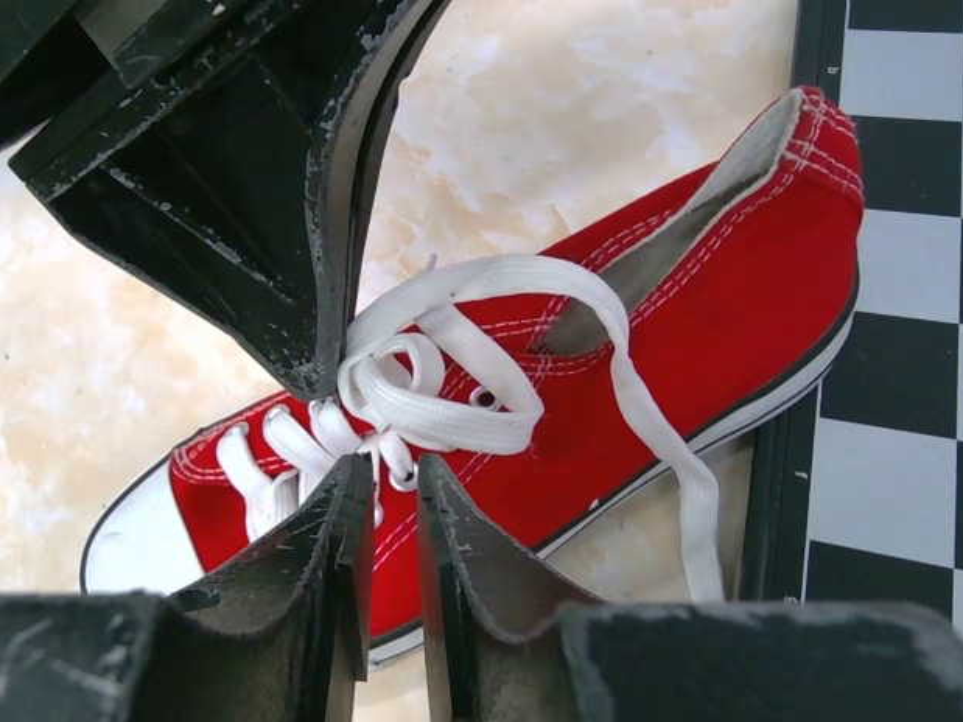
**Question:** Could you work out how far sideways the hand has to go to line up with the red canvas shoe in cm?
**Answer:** 2.6 right

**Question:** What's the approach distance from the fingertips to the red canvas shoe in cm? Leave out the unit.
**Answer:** 2.8

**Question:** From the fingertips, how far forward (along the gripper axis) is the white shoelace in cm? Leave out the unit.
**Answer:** 2.0

